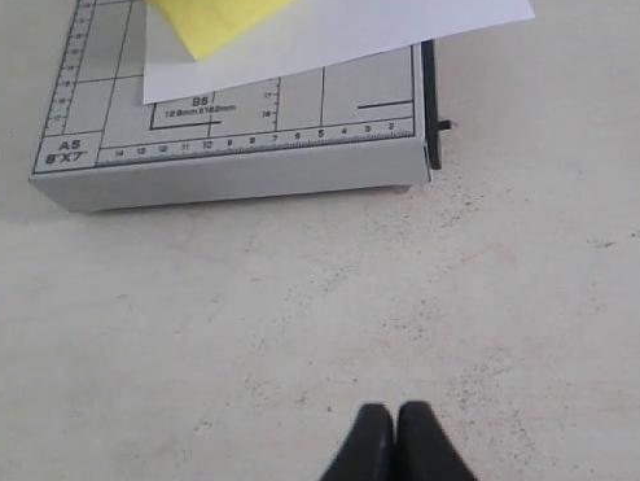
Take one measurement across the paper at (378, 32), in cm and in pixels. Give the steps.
Physical size ~ 18.0 cm
Endpoints: (146, 56), (531, 17)
Size in the image = sqrt((531 - 146)**2 + (56 - 17)**2) = 387 px
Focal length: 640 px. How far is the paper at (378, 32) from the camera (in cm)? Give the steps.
Depth = focal length * physical size / size in the image = 640 * 18.0 / 387 = 29.8 cm
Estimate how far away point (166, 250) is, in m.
0.306
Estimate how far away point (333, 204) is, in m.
0.302
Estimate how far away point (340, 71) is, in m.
0.285
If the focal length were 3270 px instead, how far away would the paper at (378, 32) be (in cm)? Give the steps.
Depth = focal length * physical size / size in the image = 3270 * 18.0 / 387 = 152.1 cm
